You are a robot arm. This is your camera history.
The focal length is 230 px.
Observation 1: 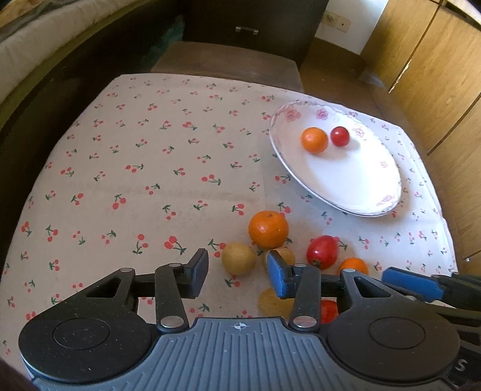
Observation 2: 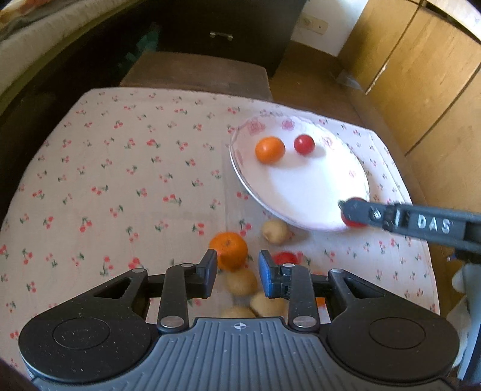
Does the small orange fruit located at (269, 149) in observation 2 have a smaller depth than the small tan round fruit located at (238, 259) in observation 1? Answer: no
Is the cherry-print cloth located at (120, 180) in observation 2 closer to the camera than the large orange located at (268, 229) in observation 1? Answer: no
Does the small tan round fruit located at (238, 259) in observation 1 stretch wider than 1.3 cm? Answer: yes
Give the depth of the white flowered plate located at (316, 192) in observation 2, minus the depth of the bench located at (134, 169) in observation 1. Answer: 5.8 cm
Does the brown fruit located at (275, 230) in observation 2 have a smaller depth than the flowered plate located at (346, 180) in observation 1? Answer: yes
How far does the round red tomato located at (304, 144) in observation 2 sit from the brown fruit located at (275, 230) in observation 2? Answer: approx. 14.0 cm
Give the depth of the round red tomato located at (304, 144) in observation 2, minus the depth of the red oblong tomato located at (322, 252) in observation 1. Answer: 10.3 cm
